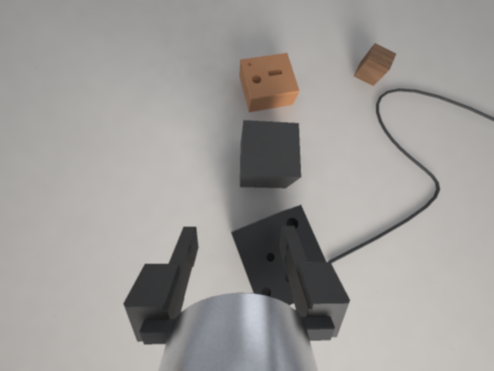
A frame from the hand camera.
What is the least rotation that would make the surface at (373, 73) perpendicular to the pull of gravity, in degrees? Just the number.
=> 90
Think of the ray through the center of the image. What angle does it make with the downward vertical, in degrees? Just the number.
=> 13
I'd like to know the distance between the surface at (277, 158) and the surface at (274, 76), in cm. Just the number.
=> 12.9
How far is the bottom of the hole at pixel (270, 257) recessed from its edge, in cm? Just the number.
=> 1.1
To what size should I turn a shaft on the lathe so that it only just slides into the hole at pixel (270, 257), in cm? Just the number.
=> 0.8
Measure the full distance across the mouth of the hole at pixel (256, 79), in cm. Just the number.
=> 1.3
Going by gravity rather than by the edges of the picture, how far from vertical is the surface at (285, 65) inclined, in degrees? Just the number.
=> 90
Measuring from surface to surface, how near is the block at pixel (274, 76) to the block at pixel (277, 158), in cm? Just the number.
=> 4.7
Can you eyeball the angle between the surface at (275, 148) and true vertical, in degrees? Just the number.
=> 90
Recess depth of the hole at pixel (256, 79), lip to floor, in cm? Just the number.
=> 0.9
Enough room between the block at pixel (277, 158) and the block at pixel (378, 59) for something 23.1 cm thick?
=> no
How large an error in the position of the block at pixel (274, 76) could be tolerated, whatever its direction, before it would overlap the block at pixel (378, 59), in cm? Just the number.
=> 11.0
